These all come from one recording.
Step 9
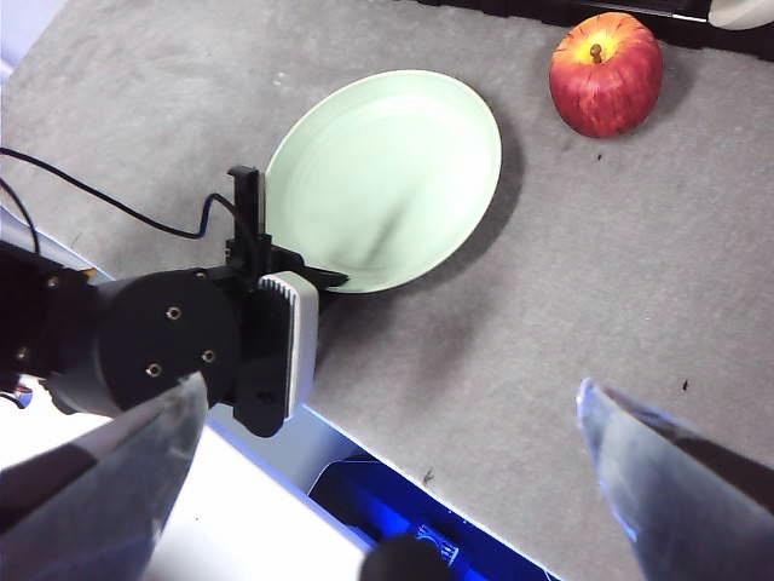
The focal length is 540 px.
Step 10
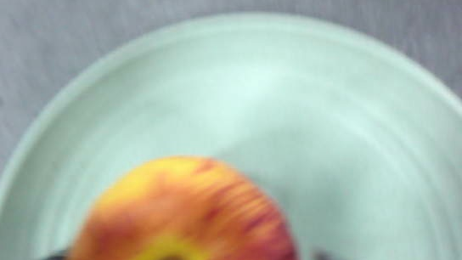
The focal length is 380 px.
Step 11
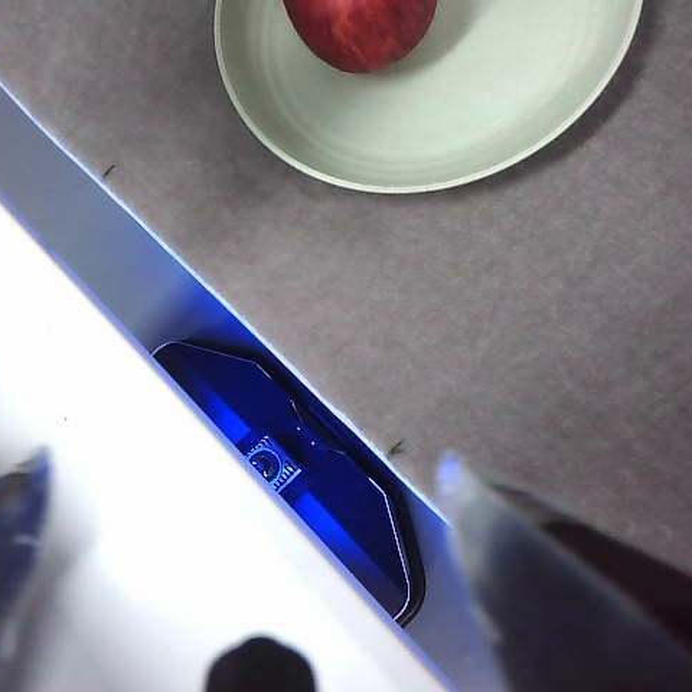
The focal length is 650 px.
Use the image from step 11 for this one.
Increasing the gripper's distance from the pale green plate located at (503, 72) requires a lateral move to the left.
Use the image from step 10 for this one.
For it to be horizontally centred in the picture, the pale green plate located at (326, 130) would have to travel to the left.
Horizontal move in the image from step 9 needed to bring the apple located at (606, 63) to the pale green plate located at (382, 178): left.
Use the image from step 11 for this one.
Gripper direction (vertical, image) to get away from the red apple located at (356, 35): down.
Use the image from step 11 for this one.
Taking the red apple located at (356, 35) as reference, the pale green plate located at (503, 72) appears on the right side in the photo.
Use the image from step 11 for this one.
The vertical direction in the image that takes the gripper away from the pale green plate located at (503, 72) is down.
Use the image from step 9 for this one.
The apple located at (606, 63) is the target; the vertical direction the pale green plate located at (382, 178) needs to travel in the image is up.
